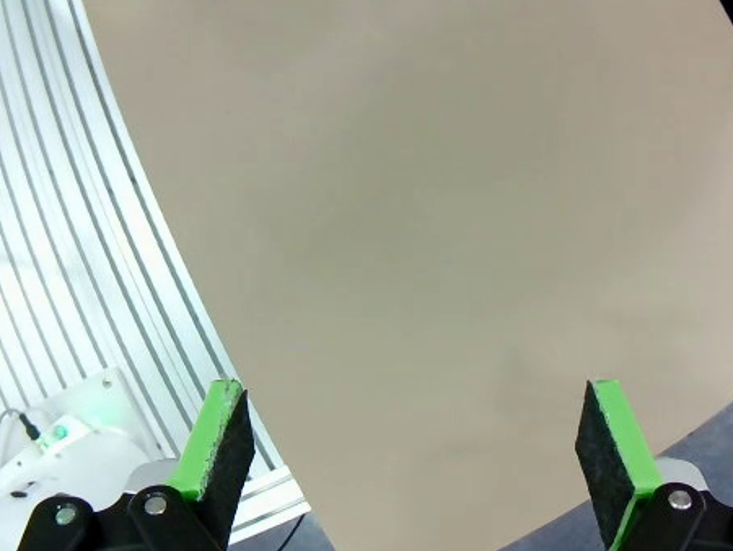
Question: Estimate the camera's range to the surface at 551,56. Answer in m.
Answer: Around 0.494 m.

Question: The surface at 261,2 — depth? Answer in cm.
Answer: Around 47.9 cm.

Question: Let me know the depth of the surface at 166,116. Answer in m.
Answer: Around 0.475 m.

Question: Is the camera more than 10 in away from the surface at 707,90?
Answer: Yes.

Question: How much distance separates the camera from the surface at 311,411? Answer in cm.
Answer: Around 48.3 cm.

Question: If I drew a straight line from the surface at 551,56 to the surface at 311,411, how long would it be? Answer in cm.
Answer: Around 37.7 cm.

